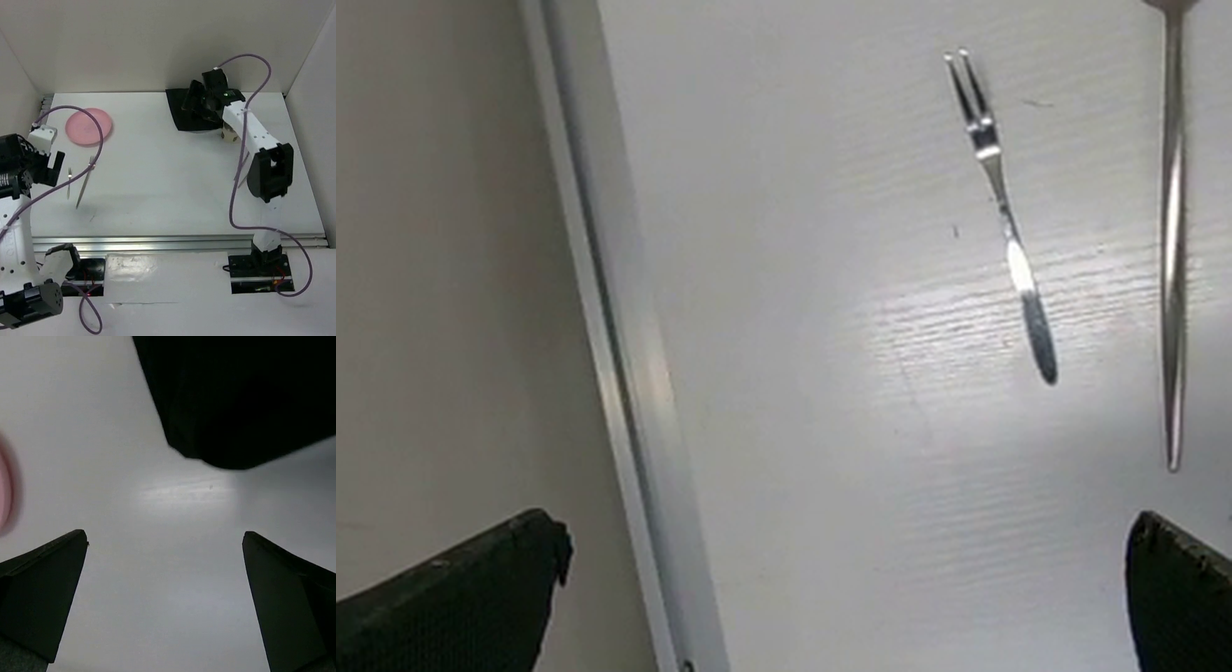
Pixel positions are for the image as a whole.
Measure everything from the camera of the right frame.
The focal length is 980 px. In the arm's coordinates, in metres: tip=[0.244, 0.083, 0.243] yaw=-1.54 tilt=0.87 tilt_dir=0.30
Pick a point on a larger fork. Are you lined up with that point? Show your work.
Larger fork: pixel (1171, 139)
Going straight down, the gripper lands at: (1050, 436)
Offset right in the picture ≈ 0.042 m
Offset up in the picture ≈ 0.108 m
Picture right, in the arm's axes = (cos(yaw), sin(yaw)) = (cos(-1.54), sin(-1.54)) = (0.031, -1.000)
Picture up, in the arm's axes = (-sin(yaw), cos(yaw)) = (1.000, 0.031)
Move = offset right × picture right + offset up × picture up = 0.042 × (0.031, -1.000) + 0.108 × (1.000, 0.031) = (0.109, -0.039) m
Target = tip + move = (0.244, 0.083) + (0.109, -0.039) = (0.353, 0.044) m
Distance to move = √(0.109² + (-0.039)²) = 0.116 m
Lined up (within 0.02 m)? 0.116 ≥ 0.02, so no
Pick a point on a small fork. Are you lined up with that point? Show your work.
Small fork: pixel (1032, 309)
Going straight down, the gripper lands at: (1050, 436)
Offset right in the picture ≈ -0.008 m
Offset up in the picture ≈ 0.048 m
Picture right, in the arm's axes = (cos(yaw), sin(yaw)) = (cos(-1.54), sin(-1.54)) = (0.031, -1.000)
Picture up, in the arm's axes = (-sin(yaw), cos(yaw)) = (1.000, 0.031)
Move = offset right × picture right + offset up × picture up = -0.008 × (0.031, -1.000) + 0.048 × (1.000, 0.031) = (0.048, 0.009) m
Target = tip + move = (0.244, 0.083) + (0.048, 0.009) = (0.292, 0.092) m
Distance to move = √(0.048² + 0.009²) = 0.049 m
Lined up (within 0.02 m)? 0.049 ≥ 0.02, so no
